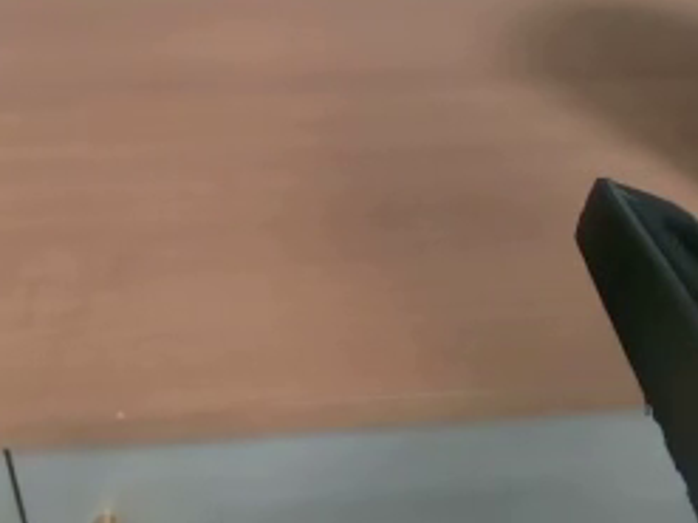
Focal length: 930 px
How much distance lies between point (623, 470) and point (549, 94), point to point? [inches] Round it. 9 inches.
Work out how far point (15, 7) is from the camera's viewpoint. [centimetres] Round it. 62 centimetres.
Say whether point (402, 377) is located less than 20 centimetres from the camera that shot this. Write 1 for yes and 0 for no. 0
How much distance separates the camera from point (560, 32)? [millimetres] 644 millimetres.
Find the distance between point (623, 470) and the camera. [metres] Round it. 0.45 metres.
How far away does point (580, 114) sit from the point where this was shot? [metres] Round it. 0.57 metres.
